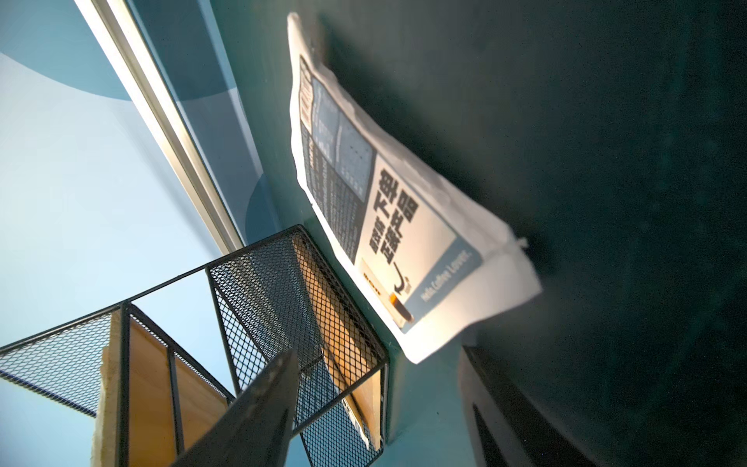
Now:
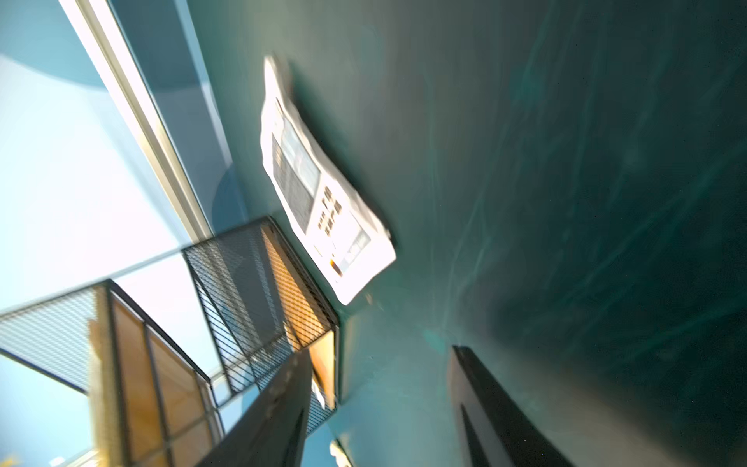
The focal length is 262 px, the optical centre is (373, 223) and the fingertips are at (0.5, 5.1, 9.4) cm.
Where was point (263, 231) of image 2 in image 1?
[293, 242]
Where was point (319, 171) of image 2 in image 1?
[371, 146]
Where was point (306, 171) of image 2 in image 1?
[350, 157]
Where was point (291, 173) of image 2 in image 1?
[328, 172]
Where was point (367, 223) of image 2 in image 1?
[471, 226]
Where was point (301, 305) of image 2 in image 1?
[339, 330]
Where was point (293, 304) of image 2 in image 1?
[330, 328]
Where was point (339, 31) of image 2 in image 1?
out of view
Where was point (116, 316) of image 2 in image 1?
[131, 343]
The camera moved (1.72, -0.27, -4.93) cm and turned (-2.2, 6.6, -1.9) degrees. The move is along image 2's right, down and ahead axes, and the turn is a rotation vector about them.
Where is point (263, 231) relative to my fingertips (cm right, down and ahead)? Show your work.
In image 1: (293, 242)
Lens distortion: small
Corrected for the turn = (293, 242) rotated by (2.2, -6.6, 1.9) degrees = (258, 229)
Parallax in x = 258 - 263 = -5 px, too small to triangulate
Depth: about 30.5 cm
Right of the camera = (x - centre x) * depth / focal length = (263 - 373) * 30.5 / 262 = -12.8 cm
Down from the camera = (y - centre y) * depth / focal length = (231 - 223) * 30.5 / 262 = 0.9 cm
Offset = (right, down, depth) - fingertips = (-12.8, 0.9, 30.5) - (0.5, 5.1, 9.4) = (-13.3, -4.2, 21.1) cm
Between the fingers? no
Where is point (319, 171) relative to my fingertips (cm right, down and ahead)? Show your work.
In image 1: (371, 146)
Lens distortion: small
Corrected for the turn = (371, 146) rotated by (2.2, -6.6, 1.9) degrees = (343, 134)
Parallax in y = 134 - 171 = -37 px
Pixels from centre = 134 - 223 = -89 px
Depth = (focal length * move down - pixels from centre * move ahead) / parallax = (262 * (-0.27) - (-89) * (-4.93)) / (-37) = (-70.74 - 438.77) / (-37) = -509.51 / (-37) = 13.8 cm
Right of the camera = (x - centre x) * depth / focal length = (319 - 373) * 13.8 / 262 = -2.8 cm
Down from the camera = (y - centre y) * depth / focal length = (171 - 223) * 13.8 / 262 = -2.7 cm
Offset = (right, down, depth) - fingertips = (-2.8, -2.7, 13.8) - (0.5, 5.1, 9.4) = (-3.3, -7.8, 4.4) cm
Between the fingers? no
